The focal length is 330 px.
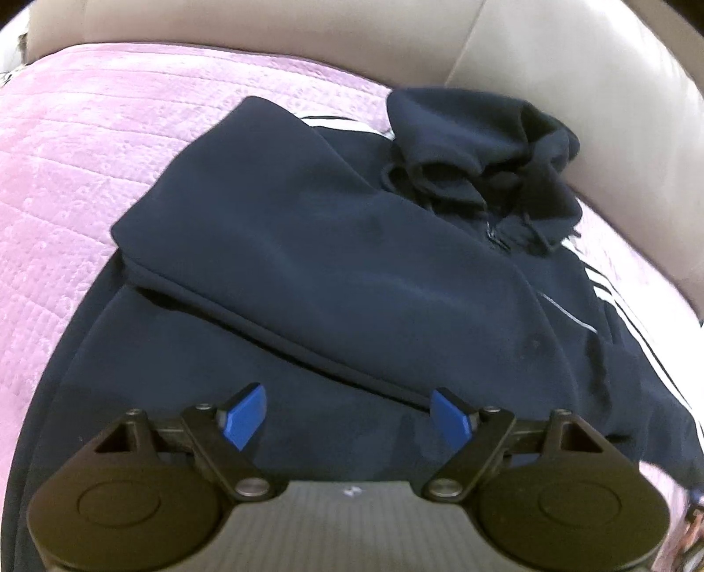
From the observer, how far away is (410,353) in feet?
0.665

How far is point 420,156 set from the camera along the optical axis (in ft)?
0.802

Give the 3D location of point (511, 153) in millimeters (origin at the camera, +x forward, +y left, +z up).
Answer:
(276, -156, 157)

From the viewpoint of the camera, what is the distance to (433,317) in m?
0.220

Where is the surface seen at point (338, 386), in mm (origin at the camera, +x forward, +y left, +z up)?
(185, 10, -44)

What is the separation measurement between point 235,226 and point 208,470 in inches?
6.76

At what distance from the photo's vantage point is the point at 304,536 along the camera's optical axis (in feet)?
0.151

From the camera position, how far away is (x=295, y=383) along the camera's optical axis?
17.9cm

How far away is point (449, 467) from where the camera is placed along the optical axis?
6.7cm

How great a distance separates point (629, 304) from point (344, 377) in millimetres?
416

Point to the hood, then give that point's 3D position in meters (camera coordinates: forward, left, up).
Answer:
[479,145], at (0.256, -0.113, 0.149)

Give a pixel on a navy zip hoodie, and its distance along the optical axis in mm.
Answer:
(352, 247), 226 mm

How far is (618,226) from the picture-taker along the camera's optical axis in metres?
0.418

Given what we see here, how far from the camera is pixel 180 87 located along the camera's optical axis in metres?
0.284

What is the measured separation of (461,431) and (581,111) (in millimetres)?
460

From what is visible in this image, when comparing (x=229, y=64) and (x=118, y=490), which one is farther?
(x=229, y=64)

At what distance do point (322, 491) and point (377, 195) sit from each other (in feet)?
0.785

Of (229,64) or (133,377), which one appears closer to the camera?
(133,377)

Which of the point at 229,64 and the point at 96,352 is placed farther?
the point at 229,64

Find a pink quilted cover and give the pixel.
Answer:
[88,167]
